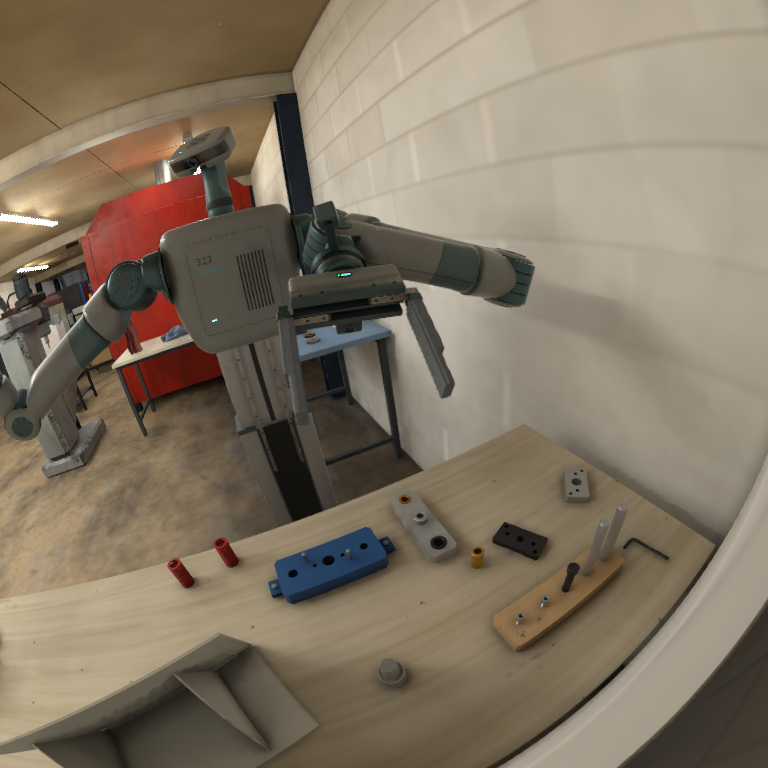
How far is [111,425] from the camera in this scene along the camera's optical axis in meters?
3.45

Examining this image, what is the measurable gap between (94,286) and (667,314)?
454.8cm

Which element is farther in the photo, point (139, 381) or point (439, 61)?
point (139, 381)

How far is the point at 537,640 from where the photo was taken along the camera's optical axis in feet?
1.40

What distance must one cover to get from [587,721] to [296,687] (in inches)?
22.30

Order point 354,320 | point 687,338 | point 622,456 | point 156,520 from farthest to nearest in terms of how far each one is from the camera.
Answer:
point 156,520 → point 622,456 → point 687,338 → point 354,320

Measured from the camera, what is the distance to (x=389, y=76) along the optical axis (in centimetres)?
114.2

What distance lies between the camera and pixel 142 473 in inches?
98.29

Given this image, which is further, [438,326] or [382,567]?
[438,326]

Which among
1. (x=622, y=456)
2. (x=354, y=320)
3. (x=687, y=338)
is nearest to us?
(x=354, y=320)

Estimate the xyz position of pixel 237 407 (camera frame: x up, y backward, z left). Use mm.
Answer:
(-69, -1002, 427)

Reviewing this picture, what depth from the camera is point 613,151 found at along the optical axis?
0.56 metres

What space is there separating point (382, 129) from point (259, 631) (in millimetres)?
1800

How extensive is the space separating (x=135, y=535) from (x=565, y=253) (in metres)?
2.67

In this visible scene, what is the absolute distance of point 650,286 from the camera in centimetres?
61.2

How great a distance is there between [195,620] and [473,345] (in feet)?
3.97

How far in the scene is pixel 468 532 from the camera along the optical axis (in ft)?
2.19

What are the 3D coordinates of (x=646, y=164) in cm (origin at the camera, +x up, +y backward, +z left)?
(44.3, -50.4, -53.0)

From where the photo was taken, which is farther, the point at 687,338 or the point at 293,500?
the point at 293,500

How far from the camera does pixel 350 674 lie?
0.43 meters

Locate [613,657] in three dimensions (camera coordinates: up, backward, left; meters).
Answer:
(-0.410, -0.358, -0.344)

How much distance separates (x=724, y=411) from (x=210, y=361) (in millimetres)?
4319

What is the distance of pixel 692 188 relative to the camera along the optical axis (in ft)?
1.43
